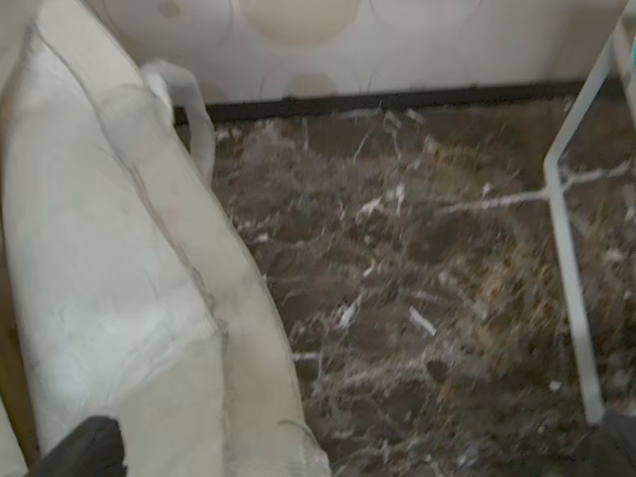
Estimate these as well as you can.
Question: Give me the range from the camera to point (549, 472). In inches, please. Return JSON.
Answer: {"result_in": 14}

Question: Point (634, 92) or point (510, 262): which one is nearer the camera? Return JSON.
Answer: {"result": "point (634, 92)"}

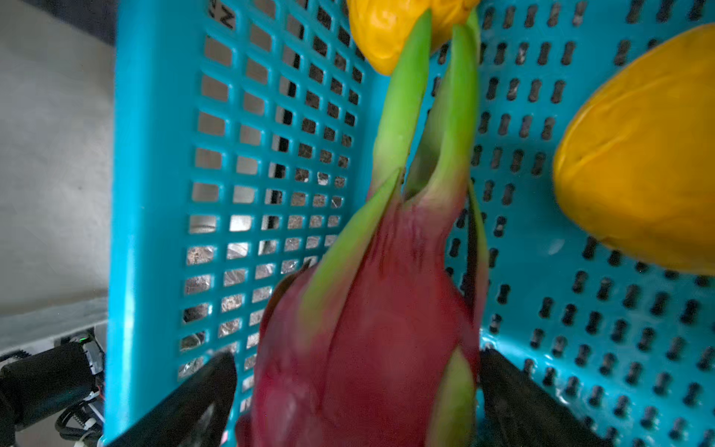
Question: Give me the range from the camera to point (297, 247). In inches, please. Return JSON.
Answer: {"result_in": 5}

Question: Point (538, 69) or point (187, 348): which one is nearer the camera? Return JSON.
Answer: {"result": "point (187, 348)"}

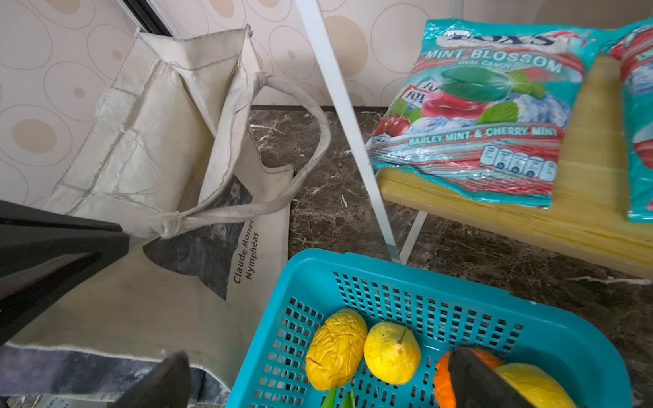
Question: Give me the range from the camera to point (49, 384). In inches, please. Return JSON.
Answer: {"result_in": 7}

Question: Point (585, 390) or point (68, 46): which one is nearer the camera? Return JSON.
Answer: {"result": "point (585, 390)"}

